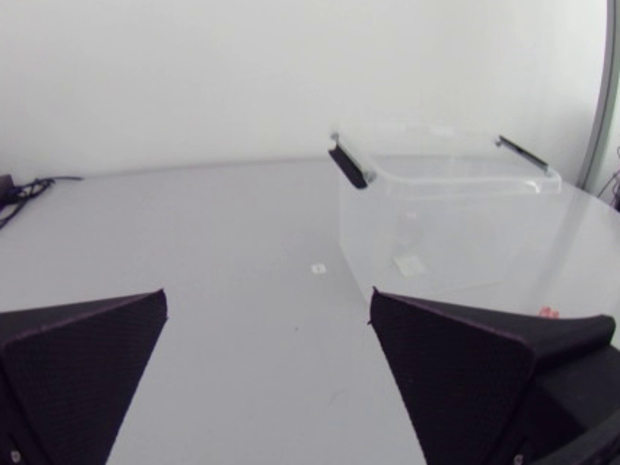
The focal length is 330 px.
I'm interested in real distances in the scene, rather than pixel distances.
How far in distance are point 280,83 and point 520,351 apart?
2.302 feet

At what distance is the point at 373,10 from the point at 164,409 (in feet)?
2.611

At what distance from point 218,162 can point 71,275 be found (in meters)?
0.428

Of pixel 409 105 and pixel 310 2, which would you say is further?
pixel 409 105

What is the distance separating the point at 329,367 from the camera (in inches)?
12.58

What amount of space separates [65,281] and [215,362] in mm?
262

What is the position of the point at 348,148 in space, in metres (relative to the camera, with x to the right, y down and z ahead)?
(0.043, -0.091, 0.348)

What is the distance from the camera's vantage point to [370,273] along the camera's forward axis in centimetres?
36.4

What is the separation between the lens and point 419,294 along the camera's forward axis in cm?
40.8

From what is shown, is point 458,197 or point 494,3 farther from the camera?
point 494,3

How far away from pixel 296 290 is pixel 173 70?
0.511m

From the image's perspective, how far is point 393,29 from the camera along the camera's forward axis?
636mm

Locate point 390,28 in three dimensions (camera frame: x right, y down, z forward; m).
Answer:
(0.199, -0.460, 0.633)

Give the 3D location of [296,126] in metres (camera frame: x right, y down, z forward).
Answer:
(-0.028, -0.239, 0.718)

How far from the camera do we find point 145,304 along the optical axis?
85 mm

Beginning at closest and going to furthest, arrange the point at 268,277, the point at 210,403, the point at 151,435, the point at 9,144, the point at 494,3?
the point at 151,435 < the point at 210,403 < the point at 268,277 < the point at 9,144 < the point at 494,3

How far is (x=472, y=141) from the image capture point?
1.548 ft

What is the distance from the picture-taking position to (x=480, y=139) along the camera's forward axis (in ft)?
1.544

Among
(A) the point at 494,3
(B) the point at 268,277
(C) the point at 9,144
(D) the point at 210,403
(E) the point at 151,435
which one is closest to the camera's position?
(E) the point at 151,435

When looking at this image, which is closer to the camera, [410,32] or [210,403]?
[210,403]

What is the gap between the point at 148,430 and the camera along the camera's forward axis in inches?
9.21

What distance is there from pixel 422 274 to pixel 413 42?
58.4 cm

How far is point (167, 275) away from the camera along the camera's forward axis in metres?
0.410
